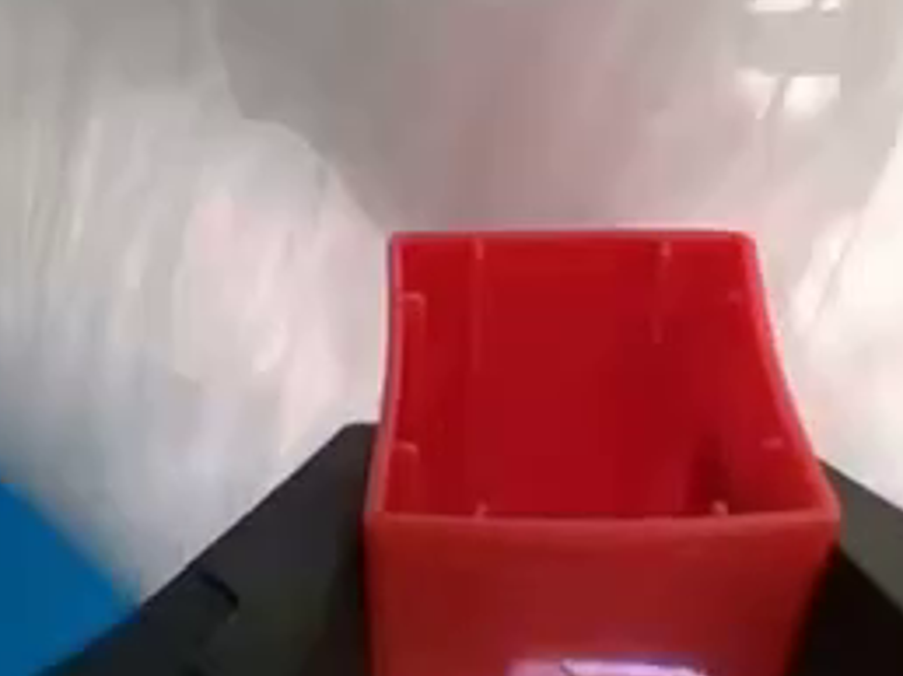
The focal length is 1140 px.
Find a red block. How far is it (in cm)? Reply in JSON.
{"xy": [575, 530], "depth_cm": 7.7}
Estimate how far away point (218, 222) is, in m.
0.13
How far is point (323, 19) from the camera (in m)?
0.12
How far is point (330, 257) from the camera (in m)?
0.14
